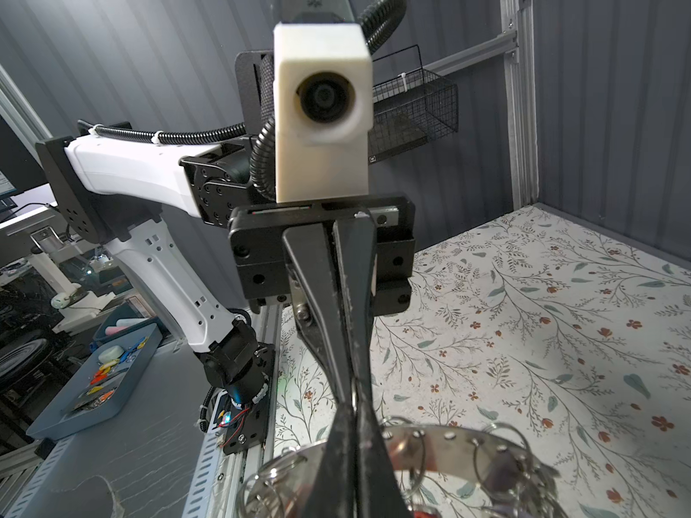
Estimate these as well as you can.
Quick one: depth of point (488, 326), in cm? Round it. 49 cm
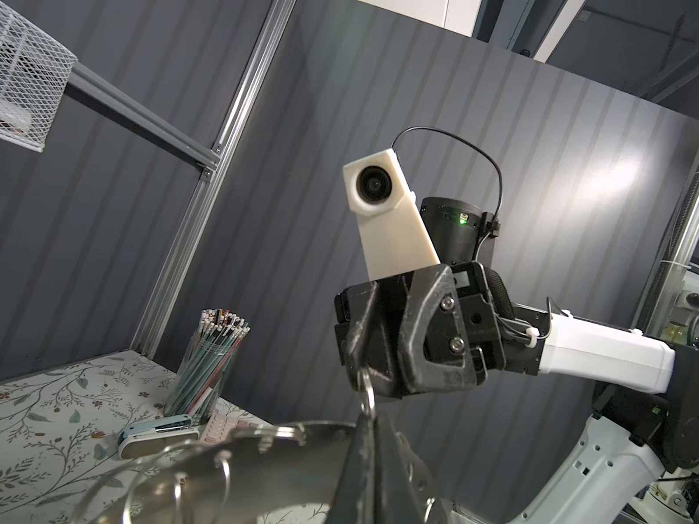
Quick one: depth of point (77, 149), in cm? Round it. 49 cm
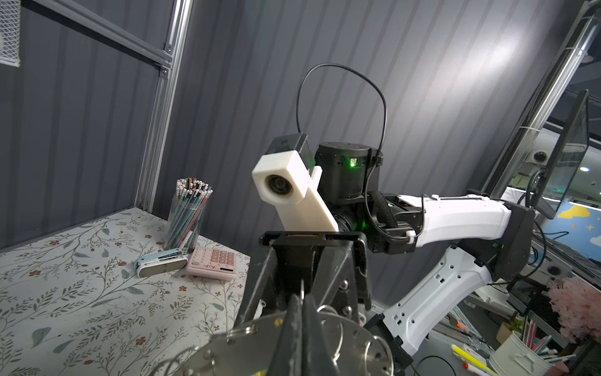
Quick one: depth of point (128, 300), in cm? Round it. 42 cm
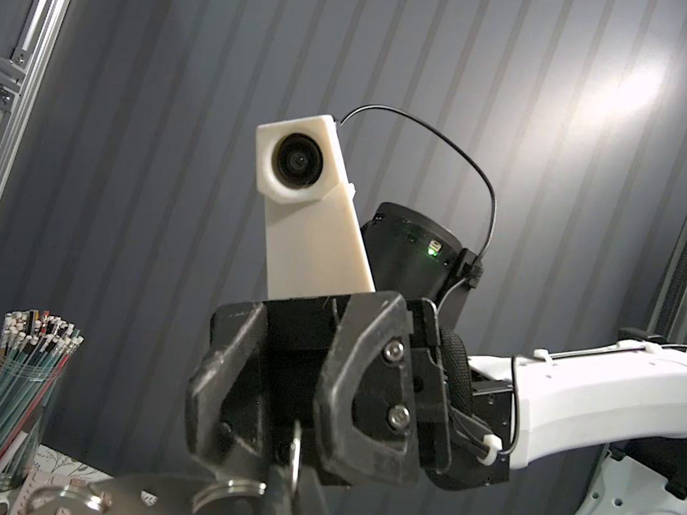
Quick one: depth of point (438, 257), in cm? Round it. 26 cm
